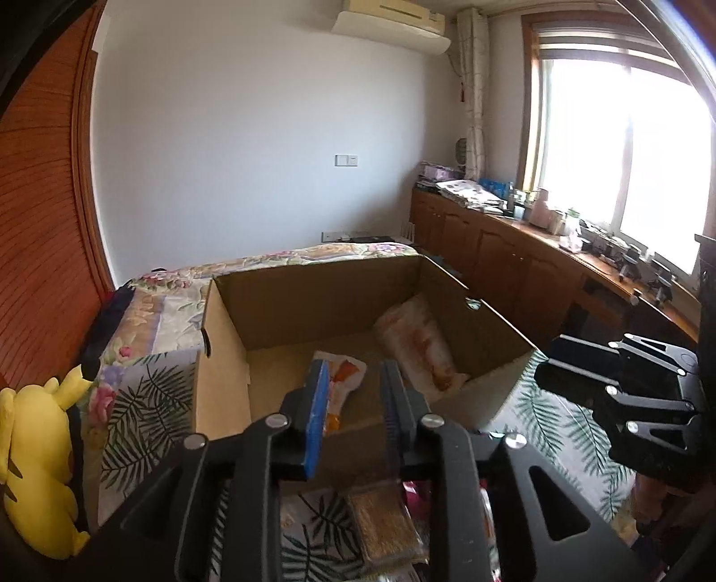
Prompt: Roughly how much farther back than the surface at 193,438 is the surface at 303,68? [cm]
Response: 129.9

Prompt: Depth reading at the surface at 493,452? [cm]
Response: 6.3

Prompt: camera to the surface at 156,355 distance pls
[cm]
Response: 33.5

